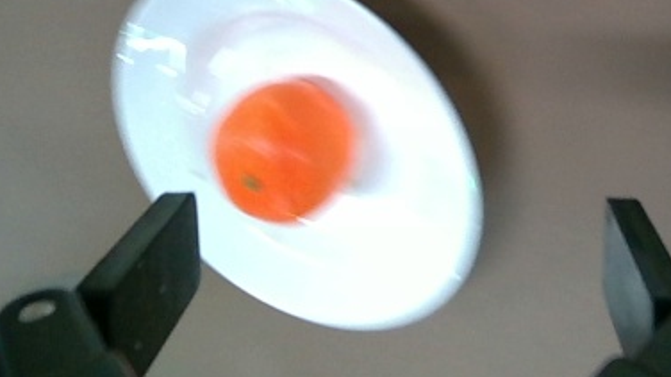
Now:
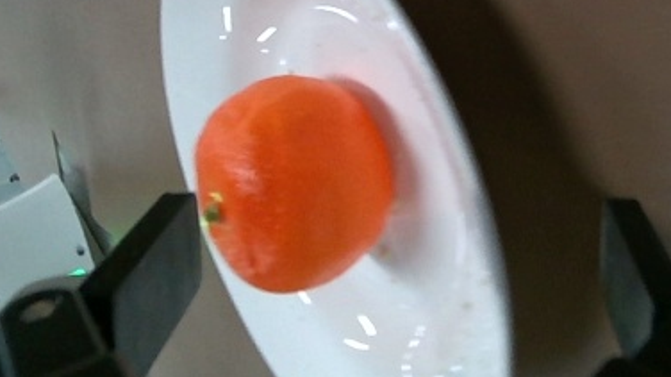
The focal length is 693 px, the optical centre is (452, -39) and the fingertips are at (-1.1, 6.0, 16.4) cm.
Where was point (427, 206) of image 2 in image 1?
[381, 131]
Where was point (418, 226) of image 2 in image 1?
[378, 150]
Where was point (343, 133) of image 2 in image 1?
[317, 102]
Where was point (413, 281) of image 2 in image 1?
[384, 186]
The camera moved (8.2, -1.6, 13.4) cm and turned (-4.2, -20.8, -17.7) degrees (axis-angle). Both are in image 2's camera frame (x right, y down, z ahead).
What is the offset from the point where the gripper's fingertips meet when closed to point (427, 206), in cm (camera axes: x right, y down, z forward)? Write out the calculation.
Match in image 1: (381, 131)
Lens distortion: small
Without the rotation = (381, 131) rotated by (4.2, 20.8, 17.7) degrees = (591, 90)
Parallax in x = 591 - 427 = 164 px
Pixels from centre = 591 - 452 = 139 px
Depth = (focal length × move right - pixels from centre × move ahead) / parallax = (693 × 8.2 - 139 × 13.4) / 164 = (5682.6 - 1862.6) / 164 = 3820 / 164 = 23.3 cm
Right of the camera = (x - centre x) × depth / focal length = (427 - 452) × 23.3 / 693 = -0.8 cm
Down from the camera = (y - centre y) × depth / focal length = (206 - (-39)) × 23.3 / 693 = 8.2 cm
From the fingertips = (right, down, depth) - fingertips = (-0.8, 8.2, 23.3) - (-1.1, 6.0, 16.4) = (0.3, 2.2, 6.9) cm
Between the fingers? no
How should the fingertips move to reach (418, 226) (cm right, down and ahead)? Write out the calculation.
Match in image 1: (378, 150)
Lens distortion: small
Without the rotation = (378, 150) rotated by (4.2, 20.8, 17.7) degrees = (582, 107)
Parallax in x = 582 - 418 = 164 px
Pixels from centre = 582 - 452 = 130 px
Depth = (focal length × move right - pixels from centre × move ahead) / parallax = (693 × 8.2 - 130 × 13.4) / 164 = (5682.6 - 1742) / 164 = 3940.6 / 164 = 24.0 cm
Right of the camera = (x - centre x) × depth / focal length = (418 - 452) × 24.0 / 693 = -1.2 cm
Down from the camera = (y - centre y) × depth / focal length = (226 - (-39)) × 24.0 / 693 = 9.2 cm
From the fingertips = (right, down, depth) - fingertips = (-1.2, 9.2, 24.0) - (-1.1, 6.0, 16.4) = (-0.1, 3.2, 7.6) cm
Between the fingers? no
